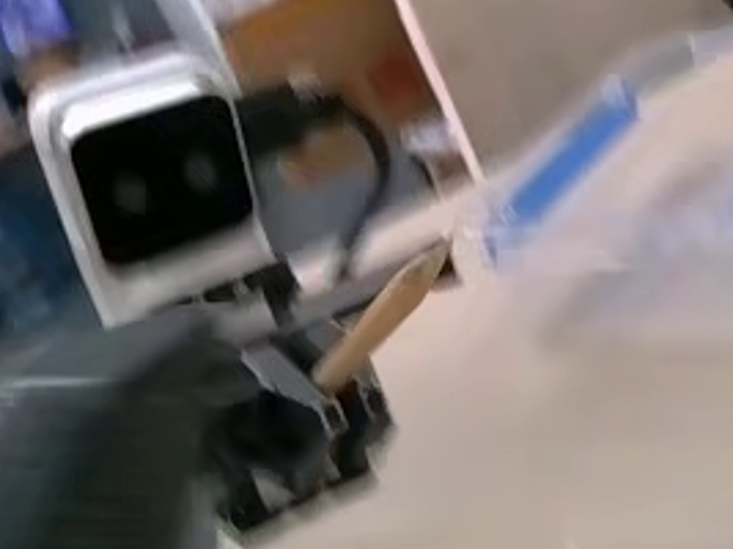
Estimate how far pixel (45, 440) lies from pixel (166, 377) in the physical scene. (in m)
Taking depth into account, pixel (166, 377) and pixel (45, 440) are 0.014 metres apart.
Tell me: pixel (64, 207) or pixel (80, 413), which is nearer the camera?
Weighing pixel (64, 207) against pixel (80, 413) for camera distance, the nearer is pixel (80, 413).
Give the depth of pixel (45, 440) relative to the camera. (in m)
From the lens, pixel (45, 440) is about 0.073 metres away.
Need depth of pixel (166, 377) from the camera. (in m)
Along the camera's viewing axis, pixel (166, 377) is 0.085 metres out.
